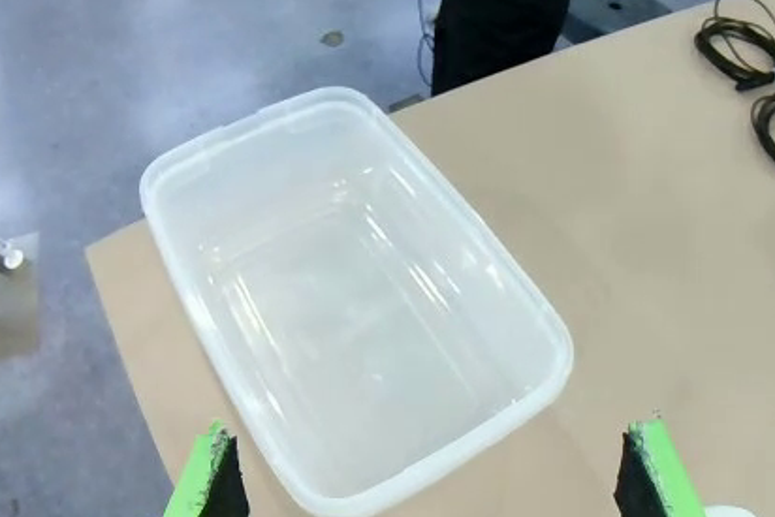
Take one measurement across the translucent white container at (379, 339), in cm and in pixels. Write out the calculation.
Real span ≈ 21.4 cm
Edges: (216, 371), (470, 209)
Span in pixels = sqrt((470 - 216)^2 + (371 - 209)^2) = 301 px
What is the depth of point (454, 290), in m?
0.557
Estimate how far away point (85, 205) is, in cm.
177.5
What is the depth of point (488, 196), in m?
0.661
